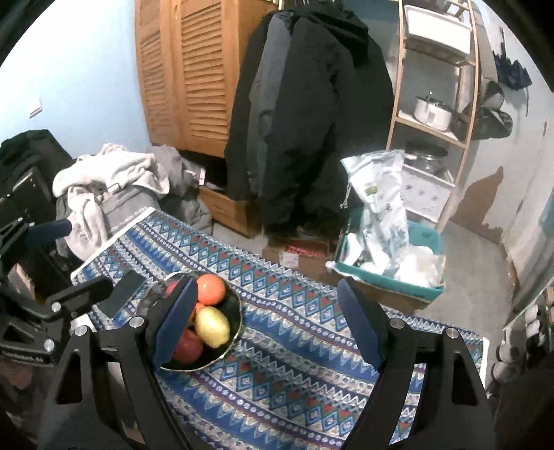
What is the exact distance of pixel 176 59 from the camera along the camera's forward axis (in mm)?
659

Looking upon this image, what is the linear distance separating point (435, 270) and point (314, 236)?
56.5 centimetres

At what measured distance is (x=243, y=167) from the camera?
0.720 metres

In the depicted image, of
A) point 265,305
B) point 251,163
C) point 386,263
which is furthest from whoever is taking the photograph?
point 251,163

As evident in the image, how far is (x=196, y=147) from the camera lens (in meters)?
0.921

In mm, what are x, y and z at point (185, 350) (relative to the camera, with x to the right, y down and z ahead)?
(-145, 223, 309)

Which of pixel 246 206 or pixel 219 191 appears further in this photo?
pixel 219 191

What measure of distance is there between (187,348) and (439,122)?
93.5cm

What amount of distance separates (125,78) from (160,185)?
2.580 ft

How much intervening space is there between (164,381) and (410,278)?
2.149ft

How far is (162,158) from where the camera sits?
85.3 centimetres

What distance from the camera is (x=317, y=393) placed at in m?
0.296

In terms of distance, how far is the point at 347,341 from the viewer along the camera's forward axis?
1.218ft

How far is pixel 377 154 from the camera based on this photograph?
0.504 meters

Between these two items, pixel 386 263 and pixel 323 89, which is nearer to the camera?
pixel 323 89

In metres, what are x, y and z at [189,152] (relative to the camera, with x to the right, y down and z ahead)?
(-0.429, -0.388, 1.065)

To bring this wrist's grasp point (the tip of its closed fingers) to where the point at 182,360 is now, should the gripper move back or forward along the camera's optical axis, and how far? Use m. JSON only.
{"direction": "forward", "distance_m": 0.173}

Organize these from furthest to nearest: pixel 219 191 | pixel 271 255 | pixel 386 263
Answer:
pixel 219 191 > pixel 271 255 > pixel 386 263

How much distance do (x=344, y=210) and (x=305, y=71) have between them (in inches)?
17.21

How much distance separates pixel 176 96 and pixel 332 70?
27.76 inches

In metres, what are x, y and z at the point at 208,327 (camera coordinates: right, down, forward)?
(-0.107, 0.189, 0.346)

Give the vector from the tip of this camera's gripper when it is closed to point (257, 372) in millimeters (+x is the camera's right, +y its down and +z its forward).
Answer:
(-20, 234, 190)

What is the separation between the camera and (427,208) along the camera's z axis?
0.611 metres

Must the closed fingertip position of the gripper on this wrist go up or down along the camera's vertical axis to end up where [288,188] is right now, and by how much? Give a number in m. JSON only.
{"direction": "up", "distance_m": 0.145}

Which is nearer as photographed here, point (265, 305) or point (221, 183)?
point (265, 305)

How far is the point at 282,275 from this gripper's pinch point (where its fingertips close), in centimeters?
37.4

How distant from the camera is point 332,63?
449 mm
